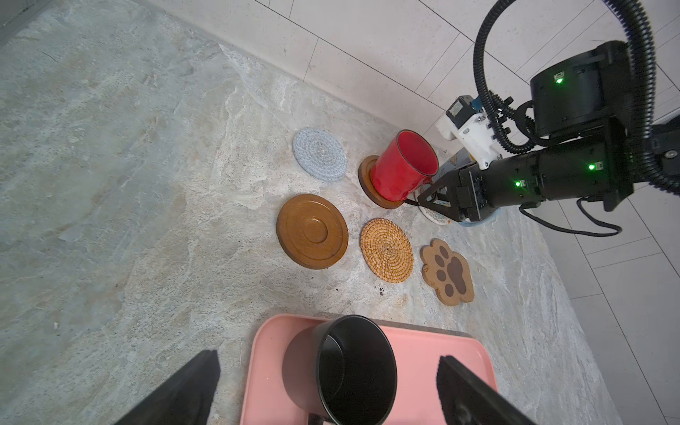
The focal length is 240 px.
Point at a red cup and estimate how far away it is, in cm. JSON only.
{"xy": [407, 165], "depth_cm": 37.2}
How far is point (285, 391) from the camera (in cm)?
25.9
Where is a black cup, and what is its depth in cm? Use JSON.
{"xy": [338, 359], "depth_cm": 28.9}
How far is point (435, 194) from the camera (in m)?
0.38
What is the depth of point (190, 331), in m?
0.25
